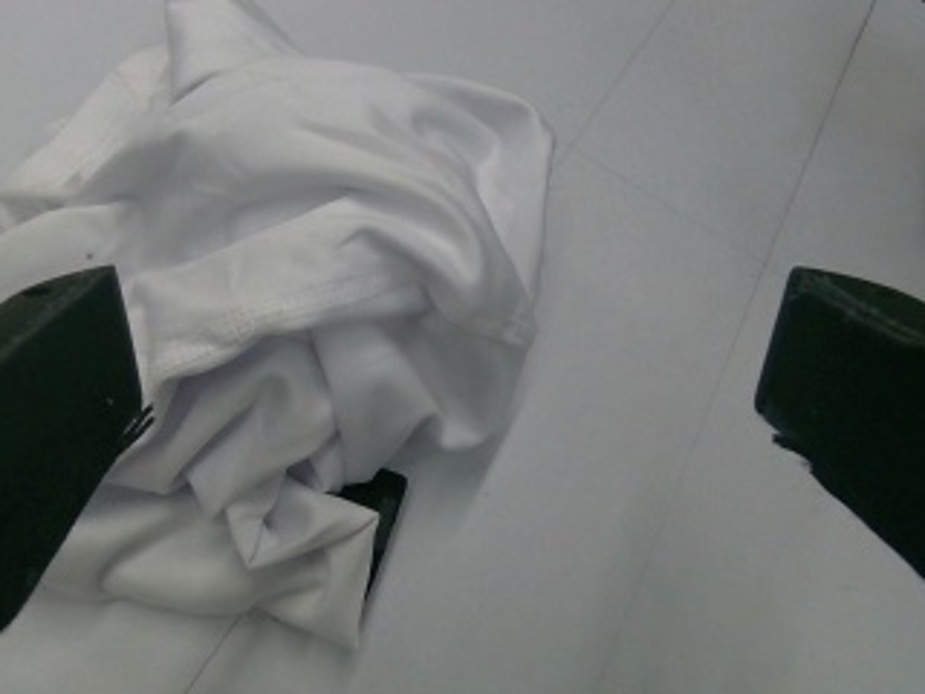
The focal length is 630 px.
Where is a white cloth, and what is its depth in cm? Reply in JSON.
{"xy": [302, 195], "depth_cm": 14.4}
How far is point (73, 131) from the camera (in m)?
0.190
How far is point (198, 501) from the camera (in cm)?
16.1
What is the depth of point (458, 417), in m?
0.164
